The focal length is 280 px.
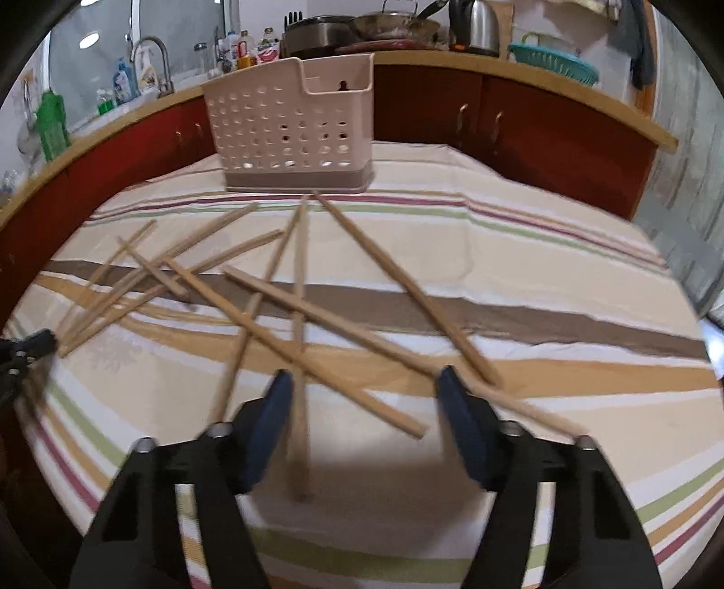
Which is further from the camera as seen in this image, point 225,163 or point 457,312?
point 225,163

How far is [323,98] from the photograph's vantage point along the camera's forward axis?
0.627 ft

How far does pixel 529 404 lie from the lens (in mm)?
114

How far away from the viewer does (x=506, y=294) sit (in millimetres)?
164

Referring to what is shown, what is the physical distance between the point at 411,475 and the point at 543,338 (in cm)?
10.8

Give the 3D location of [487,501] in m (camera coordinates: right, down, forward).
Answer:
(0.052, 0.083, 0.087)

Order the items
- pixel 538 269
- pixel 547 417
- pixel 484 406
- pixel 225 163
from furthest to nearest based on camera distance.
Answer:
pixel 225 163 → pixel 538 269 → pixel 547 417 → pixel 484 406

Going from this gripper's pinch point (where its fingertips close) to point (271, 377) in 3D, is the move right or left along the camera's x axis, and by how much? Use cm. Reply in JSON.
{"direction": "left", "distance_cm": 4.8}

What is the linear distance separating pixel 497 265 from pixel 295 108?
22.0cm

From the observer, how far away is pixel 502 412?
0.375ft

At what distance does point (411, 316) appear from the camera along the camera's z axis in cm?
15.6

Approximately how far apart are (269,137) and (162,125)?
663 millimetres

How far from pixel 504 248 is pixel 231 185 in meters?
0.306

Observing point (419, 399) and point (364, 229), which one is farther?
point (364, 229)

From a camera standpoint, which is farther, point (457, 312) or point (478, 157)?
point (478, 157)

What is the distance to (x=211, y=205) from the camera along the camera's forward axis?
269mm

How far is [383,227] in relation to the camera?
21.5cm

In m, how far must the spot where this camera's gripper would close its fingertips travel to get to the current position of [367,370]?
0.007

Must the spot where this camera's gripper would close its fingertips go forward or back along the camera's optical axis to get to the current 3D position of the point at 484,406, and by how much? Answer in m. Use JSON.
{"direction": "back", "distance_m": 0.043}

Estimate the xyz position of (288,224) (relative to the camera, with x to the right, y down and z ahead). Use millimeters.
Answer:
(-65, -69, 226)

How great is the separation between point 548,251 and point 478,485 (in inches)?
7.72

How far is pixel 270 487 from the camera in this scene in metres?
0.095

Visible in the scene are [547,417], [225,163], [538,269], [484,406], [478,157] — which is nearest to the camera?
[484,406]

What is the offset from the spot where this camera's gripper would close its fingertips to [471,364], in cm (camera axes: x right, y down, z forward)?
(5.3, -0.7, 0.2)

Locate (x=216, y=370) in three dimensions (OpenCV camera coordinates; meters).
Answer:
(-0.081, 0.036, 0.134)

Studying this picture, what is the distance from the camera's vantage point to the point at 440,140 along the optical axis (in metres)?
0.546

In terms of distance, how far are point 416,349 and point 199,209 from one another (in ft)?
0.929
